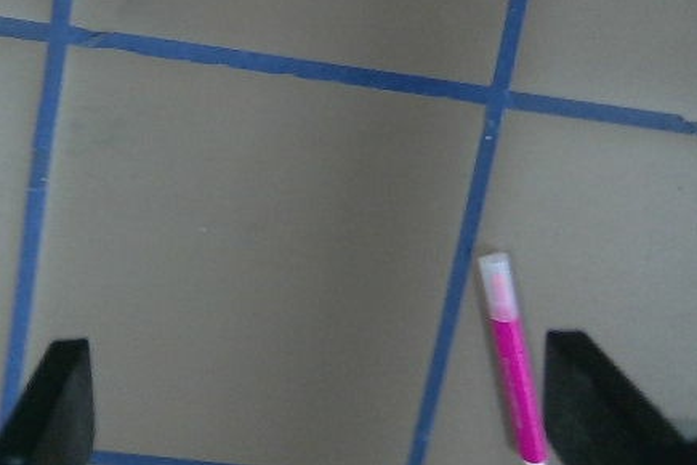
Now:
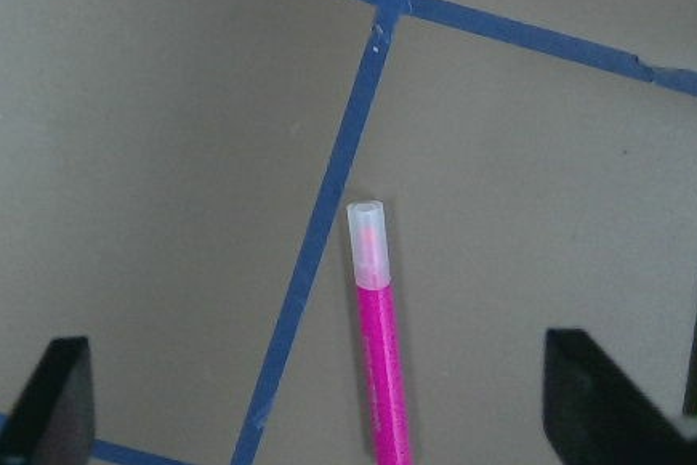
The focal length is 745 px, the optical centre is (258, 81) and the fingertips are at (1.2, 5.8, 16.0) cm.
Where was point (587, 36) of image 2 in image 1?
[643, 106]
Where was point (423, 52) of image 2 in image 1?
[524, 135]
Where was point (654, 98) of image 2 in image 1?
out of view
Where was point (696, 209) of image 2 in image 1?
out of view
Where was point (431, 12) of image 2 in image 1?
[527, 104]
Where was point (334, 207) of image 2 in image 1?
[468, 261]
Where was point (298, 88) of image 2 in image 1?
[432, 175]
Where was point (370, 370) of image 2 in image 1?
[510, 386]
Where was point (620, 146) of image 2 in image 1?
[675, 185]
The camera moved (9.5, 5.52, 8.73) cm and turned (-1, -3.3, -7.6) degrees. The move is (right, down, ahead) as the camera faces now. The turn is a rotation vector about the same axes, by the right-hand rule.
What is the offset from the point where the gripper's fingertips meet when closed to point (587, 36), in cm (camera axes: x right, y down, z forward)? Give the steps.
Same point in image 1: (643, 106)
Lens distortion: small
With the camera's turn undone = (643, 106) rotated by (1, 3.3, 7.6) degrees = (692, 149)
Disparity in y = 149 - 36 = 113 px
Pixels from centre = 149 - 81 = 68 px
Depth = (focal length * move down - pixels from centre * move ahead) / disparity = (745 * 5.52 - 68 * 8.73) / 113 = (4112.4 - 593.64) / 113 = 3518.76 / 113 = 31.1 cm
Right of the camera = (x - centre x) * depth / focal length = (587 - 258) * 31.1 / 745 = 13.7 cm
Down from the camera = (y - centre y) * depth / focal length = (36 - 81) * 31.1 / 745 = -1.9 cm
Offset = (right, down, depth) - fingertips = (13.7, -1.9, 31.1) - (1.2, 5.8, 16.0) = (12.5, -7.7, 15.1) cm
Between the fingers? no
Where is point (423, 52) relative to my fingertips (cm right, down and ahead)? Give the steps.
Same point in image 1: (524, 135)
Lens distortion: small
With the camera's turn undone = (524, 135) rotated by (1, 3.3, 7.6) degrees = (564, 161)
Disparity in x = 564 - 423 = 141 px
Pixels from centre = 564 - 258 = 306 px
Depth = (focal length * move right - pixels from centre * move ahead) / disparity = (745 * 9.5 - 306 * 8.73) / 141 = (7077.5 - 2671.38) / 141 = 4406.12 / 141 = 31.2 cm
Right of the camera = (x - centre x) * depth / focal length = (423 - 258) * 31.2 / 745 = 6.9 cm
Down from the camera = (y - centre y) * depth / focal length = (52 - 81) * 31.2 / 745 = -1.2 cm
Offset = (right, down, depth) - fingertips = (6.9, -1.2, 31.2) - (1.2, 5.8, 16.0) = (5.7, -7.0, 15.2) cm
Between the fingers? no
